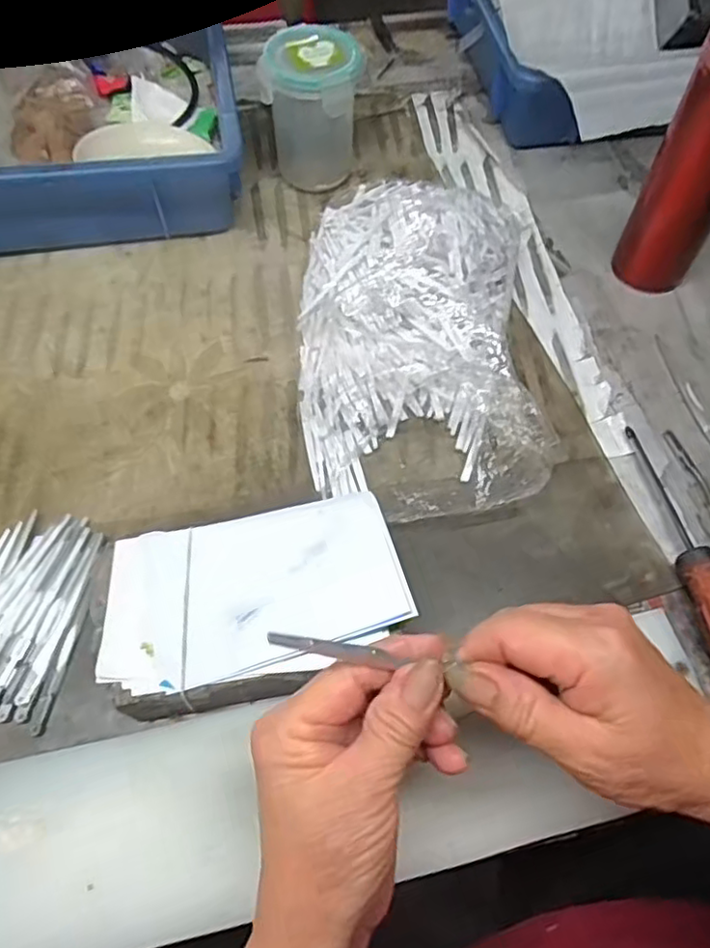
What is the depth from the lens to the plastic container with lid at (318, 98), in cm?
53.5
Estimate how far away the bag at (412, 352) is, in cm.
45.1
